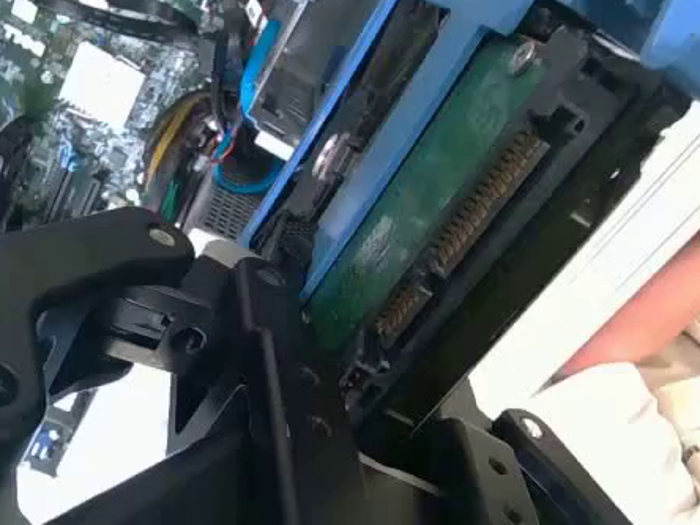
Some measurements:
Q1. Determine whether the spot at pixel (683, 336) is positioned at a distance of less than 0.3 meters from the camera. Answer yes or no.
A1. No.

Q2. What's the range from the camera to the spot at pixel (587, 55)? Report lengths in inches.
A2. Around 3.4 inches.

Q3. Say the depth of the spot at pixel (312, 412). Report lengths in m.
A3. Around 0.082 meters.

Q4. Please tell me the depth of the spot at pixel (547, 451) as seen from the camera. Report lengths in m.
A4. Around 0.111 meters.

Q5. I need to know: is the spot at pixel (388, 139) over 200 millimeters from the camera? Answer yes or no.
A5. No.

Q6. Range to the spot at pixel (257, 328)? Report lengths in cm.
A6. Around 9.7 centimeters.

